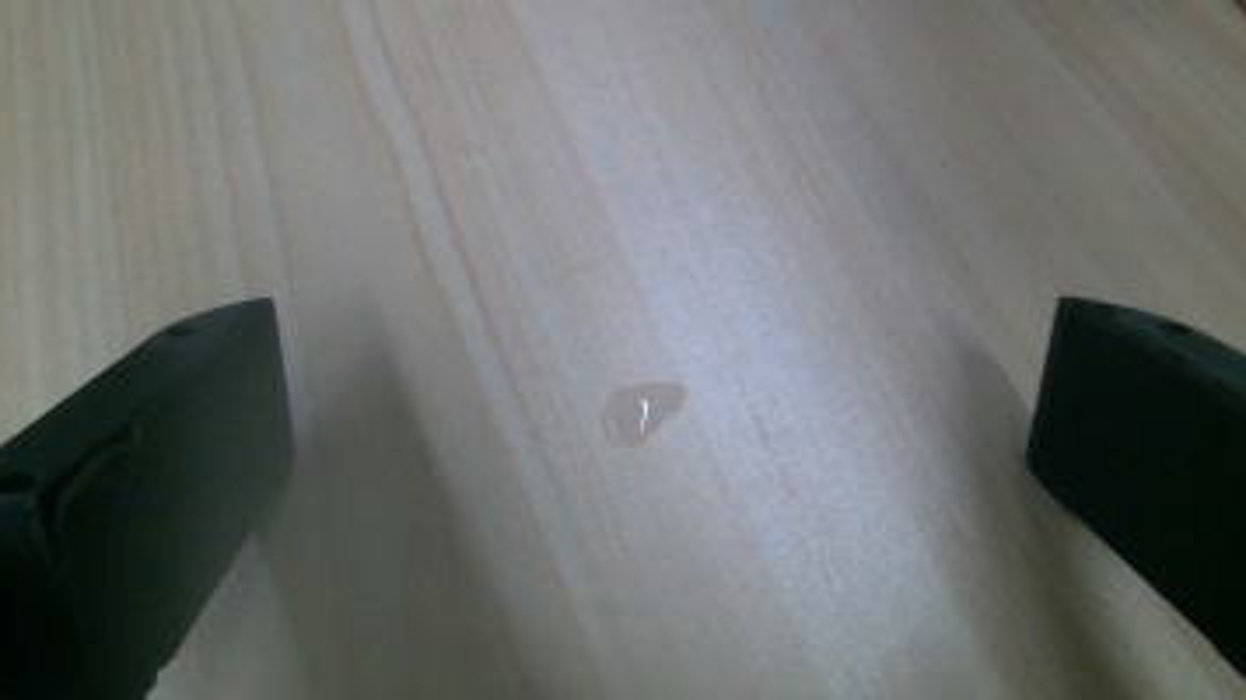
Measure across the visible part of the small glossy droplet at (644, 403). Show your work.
True span ≈ 1.1 cm
Edge pixels: (610, 435), (670, 381)
Apparent span = √((670 − 610)² + (435 − 381)²) = 81 px
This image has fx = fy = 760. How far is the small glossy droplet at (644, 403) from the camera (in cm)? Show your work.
Depth = focal length × true span / apparent span = 760 × 1.1 / 81 = 10.3 cm
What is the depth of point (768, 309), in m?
0.11
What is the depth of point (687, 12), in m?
0.13
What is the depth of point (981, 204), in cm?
11.3
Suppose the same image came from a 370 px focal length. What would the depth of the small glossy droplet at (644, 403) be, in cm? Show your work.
Depth = focal length × true span / apparent span = 370 × 1.1 / 81 = 5.0 cm
